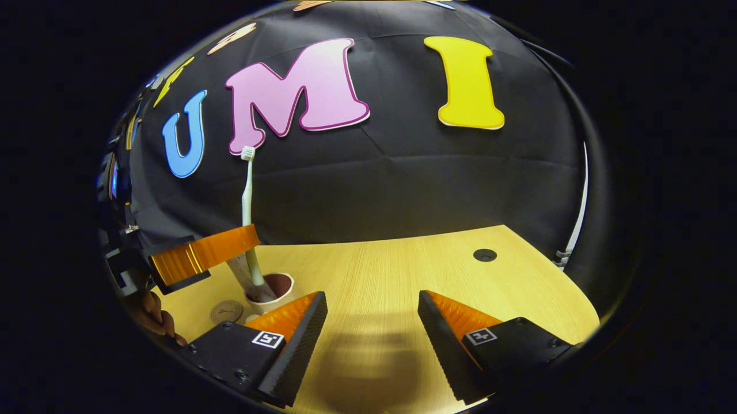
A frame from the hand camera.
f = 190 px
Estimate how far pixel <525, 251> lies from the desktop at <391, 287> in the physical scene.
0.305 metres
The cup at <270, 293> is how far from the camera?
0.214 metres
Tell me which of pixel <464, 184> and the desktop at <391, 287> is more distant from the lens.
Pixel <464, 184>
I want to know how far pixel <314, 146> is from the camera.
0.374 metres
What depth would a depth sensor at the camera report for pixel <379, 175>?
0.401 metres
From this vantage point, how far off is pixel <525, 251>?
0.291 metres
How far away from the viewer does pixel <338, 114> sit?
0.337 metres
